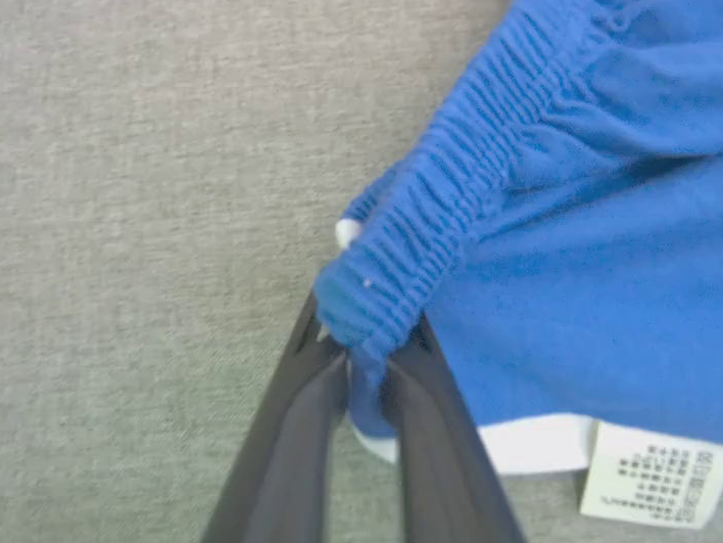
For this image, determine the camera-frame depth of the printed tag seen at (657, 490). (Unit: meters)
0.110 metres
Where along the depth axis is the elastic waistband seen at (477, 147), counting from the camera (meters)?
0.114 metres
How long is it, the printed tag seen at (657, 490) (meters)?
0.030 metres
